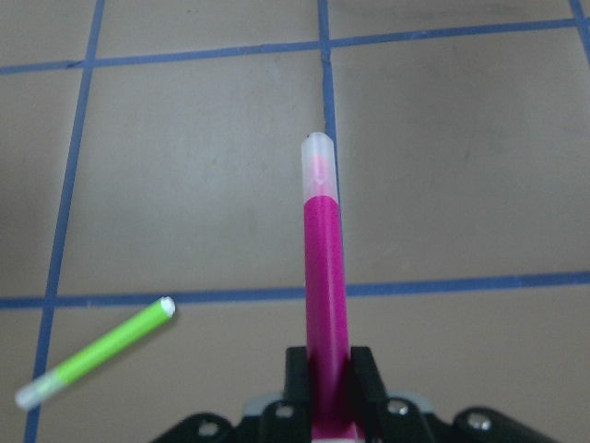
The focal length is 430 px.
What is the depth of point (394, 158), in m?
0.368
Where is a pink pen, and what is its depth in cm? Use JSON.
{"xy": [328, 353], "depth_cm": 15.1}
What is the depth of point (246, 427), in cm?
11.4
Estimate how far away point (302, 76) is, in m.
0.406
